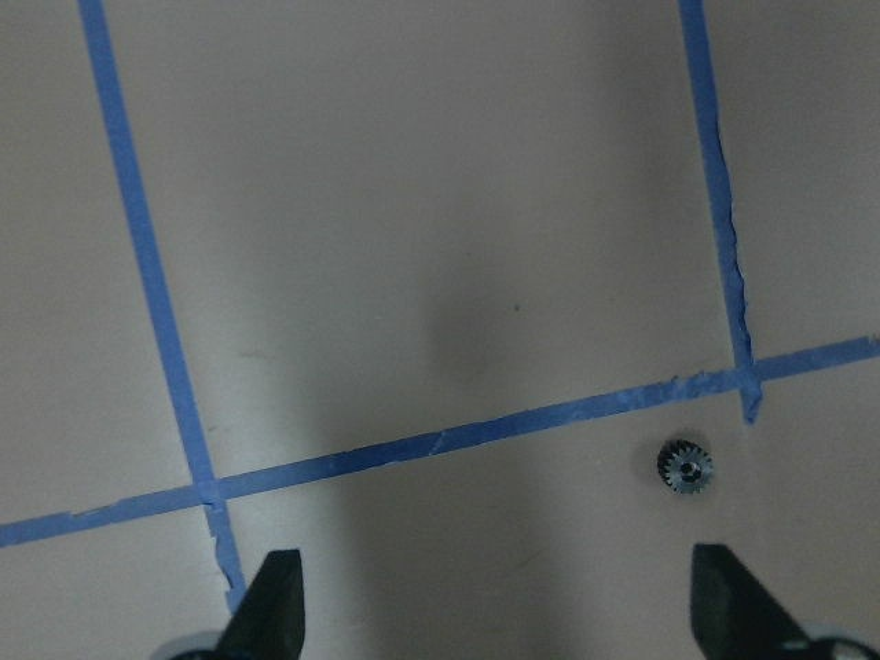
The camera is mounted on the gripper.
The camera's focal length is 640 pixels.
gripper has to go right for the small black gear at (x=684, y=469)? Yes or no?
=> Yes
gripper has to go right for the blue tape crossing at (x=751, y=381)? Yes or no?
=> Yes
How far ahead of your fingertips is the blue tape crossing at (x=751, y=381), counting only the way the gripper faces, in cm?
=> 12.3 centimetres more.
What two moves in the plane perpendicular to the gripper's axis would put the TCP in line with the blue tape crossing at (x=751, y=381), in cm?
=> The gripper should go 12.1 centimetres to the right and 2.2 centimetres up.
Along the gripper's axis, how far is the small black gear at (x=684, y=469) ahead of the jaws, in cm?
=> About 12.1 centimetres, forward only.
